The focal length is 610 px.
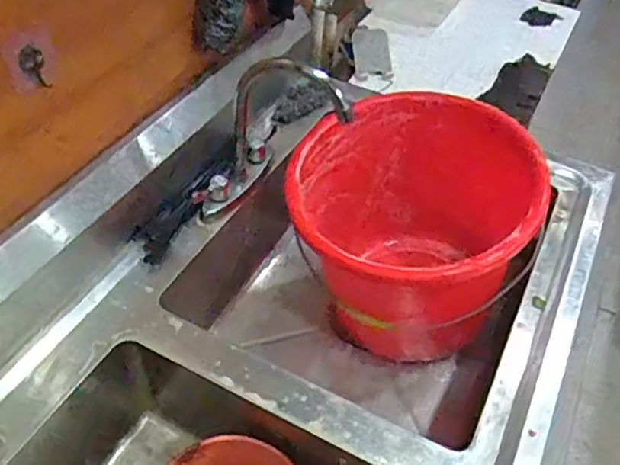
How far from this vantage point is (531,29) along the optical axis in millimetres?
1221

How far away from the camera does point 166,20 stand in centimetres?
75.4

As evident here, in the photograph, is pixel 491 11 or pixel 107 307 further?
pixel 491 11

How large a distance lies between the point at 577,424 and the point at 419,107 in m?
0.981

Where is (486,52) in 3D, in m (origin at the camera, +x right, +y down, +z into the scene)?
(0.358, -0.365, 1.229)

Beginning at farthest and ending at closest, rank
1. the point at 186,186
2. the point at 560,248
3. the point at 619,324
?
the point at 619,324 → the point at 560,248 → the point at 186,186

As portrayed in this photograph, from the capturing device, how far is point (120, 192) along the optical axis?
2.463 feet

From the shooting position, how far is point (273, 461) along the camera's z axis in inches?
27.88

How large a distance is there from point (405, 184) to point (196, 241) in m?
0.345

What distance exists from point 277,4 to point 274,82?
12.1 centimetres

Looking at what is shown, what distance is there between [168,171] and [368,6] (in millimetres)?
649

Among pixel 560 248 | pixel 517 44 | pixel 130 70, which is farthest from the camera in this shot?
pixel 517 44

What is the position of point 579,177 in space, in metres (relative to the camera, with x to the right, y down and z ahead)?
(0.414, -0.084, 0.931)

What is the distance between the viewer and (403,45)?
4.137 ft

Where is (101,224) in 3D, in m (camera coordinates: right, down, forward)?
(-0.262, -0.010, 0.762)

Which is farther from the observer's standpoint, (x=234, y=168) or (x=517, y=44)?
(x=517, y=44)

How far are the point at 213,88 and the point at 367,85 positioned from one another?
13.21 inches

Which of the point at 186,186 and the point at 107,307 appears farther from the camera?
the point at 186,186

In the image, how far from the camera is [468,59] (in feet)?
4.112

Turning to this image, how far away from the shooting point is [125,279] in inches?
29.67

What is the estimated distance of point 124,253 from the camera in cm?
76.8

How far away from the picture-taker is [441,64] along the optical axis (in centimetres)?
127.0

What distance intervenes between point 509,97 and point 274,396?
2.333ft
